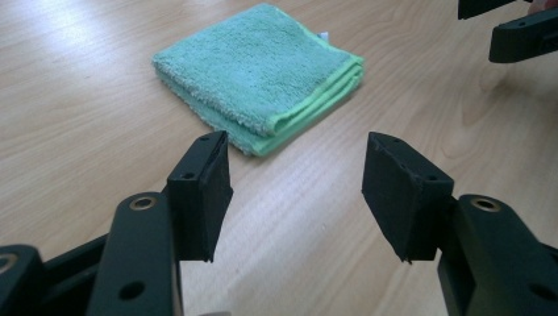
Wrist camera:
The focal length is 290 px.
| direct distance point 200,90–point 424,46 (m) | 0.234 |
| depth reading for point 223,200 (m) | 0.090 |
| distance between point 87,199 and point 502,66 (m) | 0.372 |
